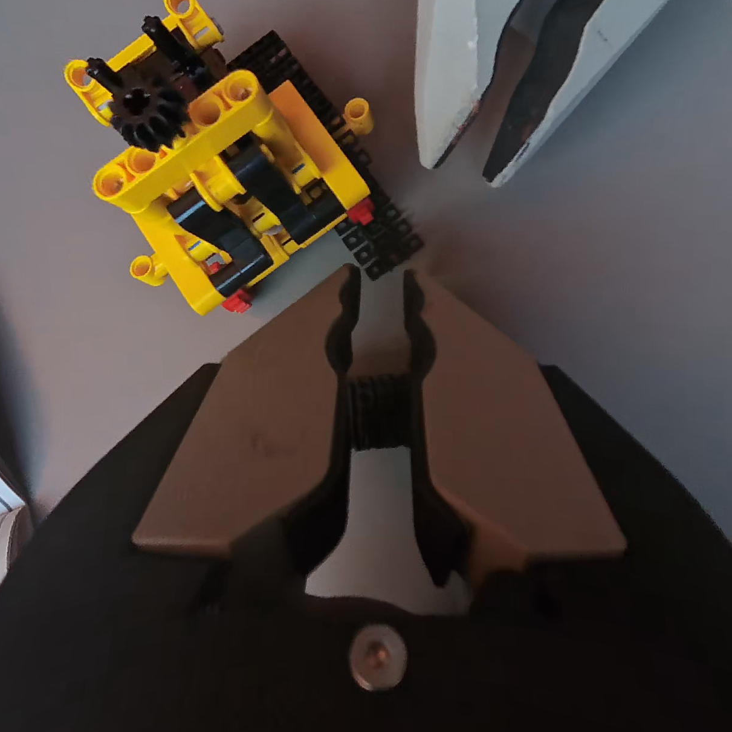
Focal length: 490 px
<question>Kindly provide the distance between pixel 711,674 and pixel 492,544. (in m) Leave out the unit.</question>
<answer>0.025</answer>
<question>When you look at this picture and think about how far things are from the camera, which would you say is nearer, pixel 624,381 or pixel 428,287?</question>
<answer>pixel 428,287</answer>
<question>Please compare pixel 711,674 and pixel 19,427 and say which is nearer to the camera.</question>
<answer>pixel 711,674</answer>
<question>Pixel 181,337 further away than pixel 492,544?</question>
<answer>Yes</answer>
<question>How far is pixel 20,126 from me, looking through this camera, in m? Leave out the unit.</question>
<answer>0.177</answer>
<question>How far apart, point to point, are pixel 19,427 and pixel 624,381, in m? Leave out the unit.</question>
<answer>0.197</answer>
